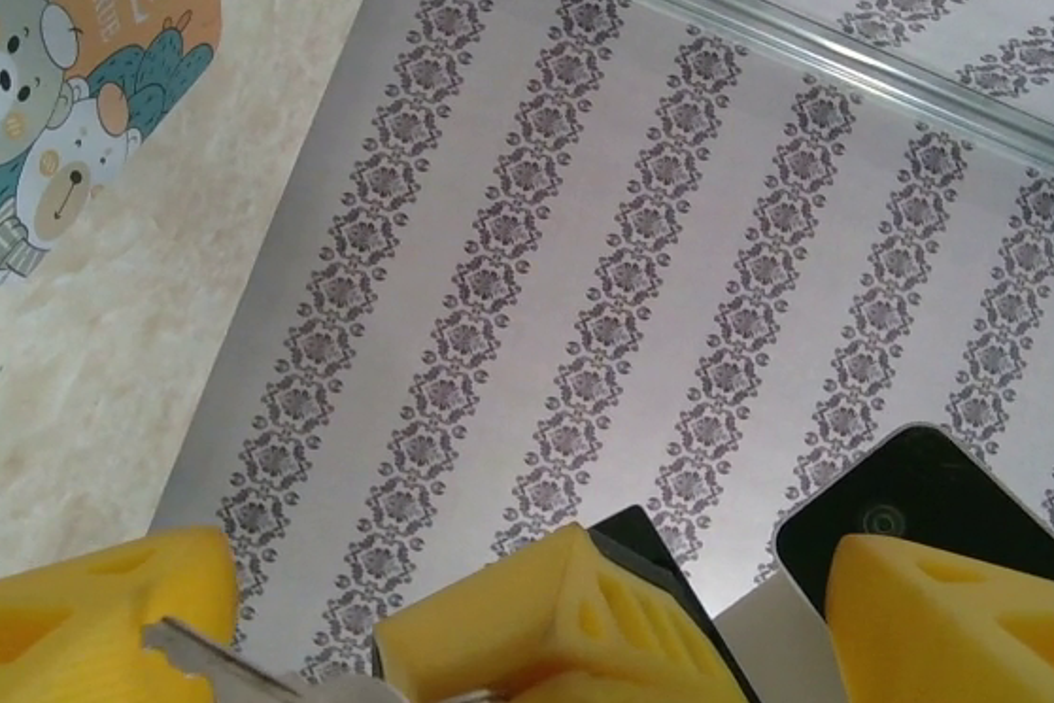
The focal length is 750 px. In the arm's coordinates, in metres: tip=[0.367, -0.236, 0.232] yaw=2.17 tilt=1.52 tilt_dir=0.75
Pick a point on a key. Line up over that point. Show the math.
Key: pixel (255, 679)
Spot straight below the gripper: (532, 568)
Offset right in the picture ≈ -0.006 m
Offset up in the picture ≈ 0.022 m (as if seen from straight overhead; perspective puts the point's pixel below the landing spot)
Picture right, in the arm's axes = (cos(yaw), sin(yaw)) = (cos(2.17), sin(2.17)) = (-0.564, 0.826)
Picture up, in the arm's axes = (-sin(yaw), cos(yaw)) = (-0.826, -0.564)
Move = offset right · picture right + offset up · picture up = -0.006 · (-0.564, 0.826) + 0.022 · (-0.826, -0.564) = (-0.015, -0.017) m
New position = tip + move = (0.367, -0.236) + (-0.015, -0.017) = (0.352, -0.253) m
Length of the move = √((-0.015)² + (-0.017)²) = 0.023 m
Lined up before moving (within 0.02 m)? 0.023 ≥ 0.02, so no
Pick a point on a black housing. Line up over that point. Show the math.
Black housing: pixel (926, 499)
Spot straight below the gripper: (532, 568)
Offset right in the picture ≈ 0.010 m
Offset up in the picture ≈ -0.043 m (as if seen from straight overhead; perspective puts the point's pixel above the landing spot)
Picture right, in the arm's axes = (cos(yaw), sin(yaw)) = (cos(2.17), sin(2.17)) = (-0.564, 0.826)
Picture up, in the arm's axes = (-sin(yaw), cos(yaw)) = (-0.826, -0.564)
Move = offset right · picture right + offset up · picture up = 0.010 · (-0.564, 0.826) + (-0.043) · (-0.826, -0.564) = (0.030, 0.033) m
New position = tip + move = (0.367, -0.236) + (0.030, 0.033) = (0.397, -0.203) m
Length of the move = √(0.030² + 0.033²) = 0.045 m
Lined up before moving (within 0.02 m)? 0.045 ≥ 0.02, so no
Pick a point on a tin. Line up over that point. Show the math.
Tin: pixel (48, 27)
Spot straight below the gripper: (532, 568)
Offset right in the picture ≈ 0.023 m (as if seen from straight overhead; perspective puts the point's pixel left of the landing spot)
Offset up in the picture ≈ -0.116 m (as if seen from straight overhead; perspective puts the point's pixel above the landing spot)
Picture right, in the arm's axes = (cos(yaw), sin(yaw)) = (cos(2.17), sin(2.17)) = (-0.564, 0.826)
Picture up, in the arm's axes = (-sin(yaw), cos(yaw)) = (-0.826, -0.564)
Move = offset right · picture right + offset up · picture up = 0.023 · (-0.564, 0.826) + (-0.116) · (-0.826, -0.564) = (0.083, 0.084) m
New position = tip + move = (0.367, -0.236) + (0.083, 0.084) = (0.450, -0.152) m
Length of the move = √(0.083² + 0.084²) = 0.118 m
Lined up before moving (within 0.02 m)? 0.118 ≥ 0.02, so no
